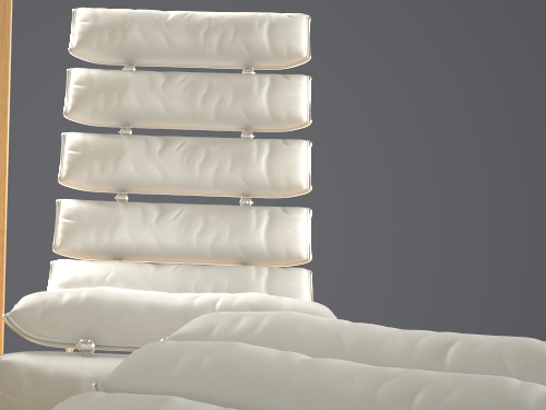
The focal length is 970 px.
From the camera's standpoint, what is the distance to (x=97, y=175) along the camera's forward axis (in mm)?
2126

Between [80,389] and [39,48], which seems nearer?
[80,389]

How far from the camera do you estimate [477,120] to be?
9.39ft

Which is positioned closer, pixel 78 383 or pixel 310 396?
pixel 310 396

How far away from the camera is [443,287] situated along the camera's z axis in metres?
2.87

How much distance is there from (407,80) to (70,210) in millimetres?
1148

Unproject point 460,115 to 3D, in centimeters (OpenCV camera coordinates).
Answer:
(53, -26, 285)

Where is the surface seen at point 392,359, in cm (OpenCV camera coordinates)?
(13, 17, 112)

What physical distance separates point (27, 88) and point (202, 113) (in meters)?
0.62

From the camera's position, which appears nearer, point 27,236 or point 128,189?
point 128,189

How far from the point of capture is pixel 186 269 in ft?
6.72

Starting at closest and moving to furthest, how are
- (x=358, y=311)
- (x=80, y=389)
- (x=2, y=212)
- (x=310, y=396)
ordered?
(x=310, y=396) → (x=80, y=389) → (x=2, y=212) → (x=358, y=311)

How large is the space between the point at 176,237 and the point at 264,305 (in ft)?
1.73

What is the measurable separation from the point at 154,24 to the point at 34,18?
0.48 meters

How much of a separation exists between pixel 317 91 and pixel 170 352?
69.2 inches

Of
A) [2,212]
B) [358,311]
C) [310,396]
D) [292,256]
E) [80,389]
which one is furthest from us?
[358,311]

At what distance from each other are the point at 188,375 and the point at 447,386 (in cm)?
27

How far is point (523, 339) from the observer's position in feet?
3.66

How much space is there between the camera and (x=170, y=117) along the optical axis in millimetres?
2198

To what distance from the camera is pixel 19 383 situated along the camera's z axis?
1474 mm

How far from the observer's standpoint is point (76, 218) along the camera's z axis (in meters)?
2.08

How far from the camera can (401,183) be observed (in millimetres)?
2818

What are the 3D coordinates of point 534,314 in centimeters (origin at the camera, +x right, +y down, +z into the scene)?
(76, 32, 294)
